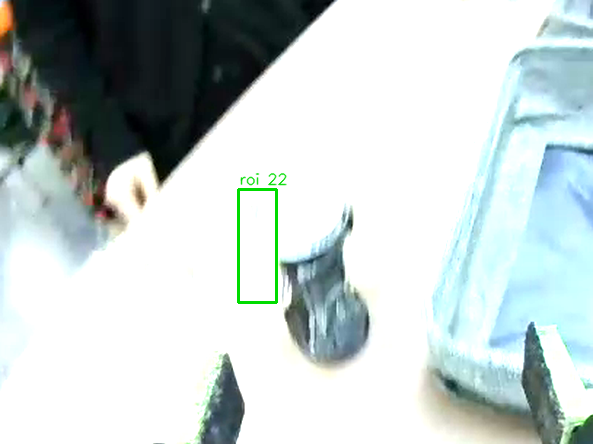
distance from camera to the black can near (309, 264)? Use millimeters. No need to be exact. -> Roughly 279 mm.
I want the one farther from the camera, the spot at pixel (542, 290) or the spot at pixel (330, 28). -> The spot at pixel (330, 28), by depth.
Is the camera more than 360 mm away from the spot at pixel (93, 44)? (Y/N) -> Y.
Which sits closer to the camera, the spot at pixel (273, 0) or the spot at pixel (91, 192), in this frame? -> That would be the spot at pixel (273, 0).
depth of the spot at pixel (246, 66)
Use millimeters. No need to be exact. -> It's about 704 mm away.
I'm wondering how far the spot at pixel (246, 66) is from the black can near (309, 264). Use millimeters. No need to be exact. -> About 492 mm.
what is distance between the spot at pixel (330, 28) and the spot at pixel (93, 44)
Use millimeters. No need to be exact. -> 304 mm or so.
